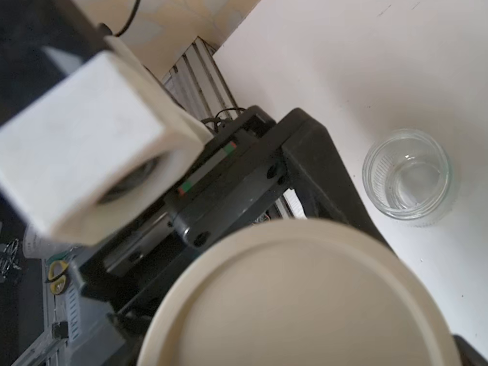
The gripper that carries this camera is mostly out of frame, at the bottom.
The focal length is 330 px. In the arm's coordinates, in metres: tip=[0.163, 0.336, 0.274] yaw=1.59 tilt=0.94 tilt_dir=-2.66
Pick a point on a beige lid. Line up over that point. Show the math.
Beige lid: at (297, 365)
Going straight down, the gripper lands at: (439, 314)
Error right in the picture ≈ 0.009 m, after correcting for the viewing angle (in raw pixels, the point is left of the landing spot)
Error up in the picture ≈ 0.001 m
Picture right, in the arm's axes = (cos(yaw), sin(yaw)) = (cos(1.59), sin(1.59)) = (-0.019, 1.000)
Picture up, in the arm's axes = (-sin(yaw), cos(yaw)) = (-1.000, -0.019)
Move = error right · picture right + error up · picture up = 0.009 · (-0.019, 1.000) + 0.001 · (-1.000, -0.019) = (-0.001, 0.009) m
Target = tip + move = (0.163, 0.336) + (-0.001, 0.009) = (0.162, 0.345) m
Length of the move = √((-0.001)² + 0.009²) = 0.009 m
Lined up already (within 0.02 m)? 0.009 < 0.02, so yes
